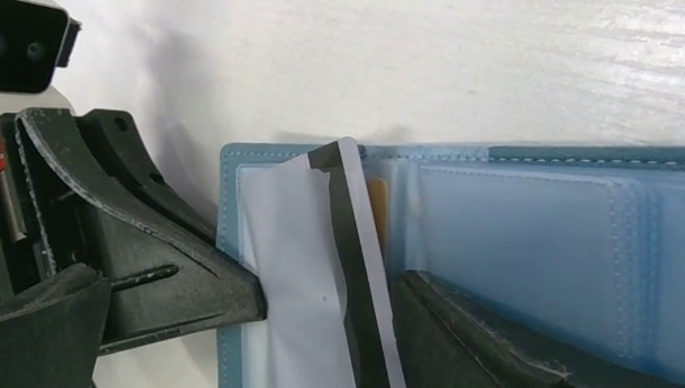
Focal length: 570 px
(1) At what distance from the camera does the spot at pixel (596, 15) appear? Use a full sentence.
Solution: From the viewpoint of this photo, the spot at pixel (596, 15) is 12.8 cm away.
(2) At what distance from the camera does the spot at pixel (637, 376) appear? Use a full sentence.
Solution: From the viewpoint of this photo, the spot at pixel (637, 376) is 8.6 cm away.
(3) At what distance from the camera does the spot at pixel (101, 167) appear? Use a full sentence.
Solution: From the viewpoint of this photo, the spot at pixel (101, 167) is 22.9 cm away.
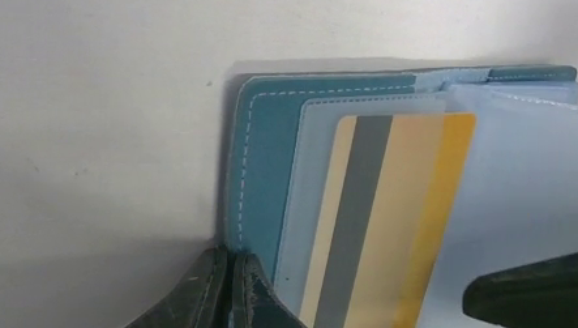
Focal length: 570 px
(4) At what distance from the camera does the spot at pixel (529, 319) appear? Use a full sentence.
Solution: From the viewpoint of this photo, the spot at pixel (529, 319) is 17.7 cm away.
(5) At what distance from the camera does the spot at pixel (264, 229) appear? Use a full sentence.
Solution: From the viewpoint of this photo, the spot at pixel (264, 229) is 15.1 cm away.
(6) At what distance from the camera does the spot at pixel (230, 127) appear? Use a full sentence.
Solution: From the viewpoint of this photo, the spot at pixel (230, 127) is 13.8 cm away.
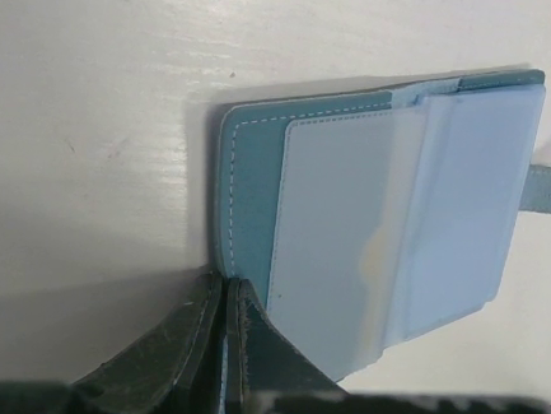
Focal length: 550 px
(7) At what distance from the camera does the spot at pixel (510, 339) appear? Use a full sentence.
Solution: From the viewpoint of this photo, the spot at pixel (510, 339) is 30.3 cm away.
(8) At what distance from the camera does the spot at pixel (519, 73) appear? Use a full sentence.
Solution: From the viewpoint of this photo, the spot at pixel (519, 73) is 21.8 cm away.
(9) At what distance from the camera does the spot at pixel (98, 22) appear? Use a full sentence.
Solution: From the viewpoint of this photo, the spot at pixel (98, 22) is 10.9 cm away.
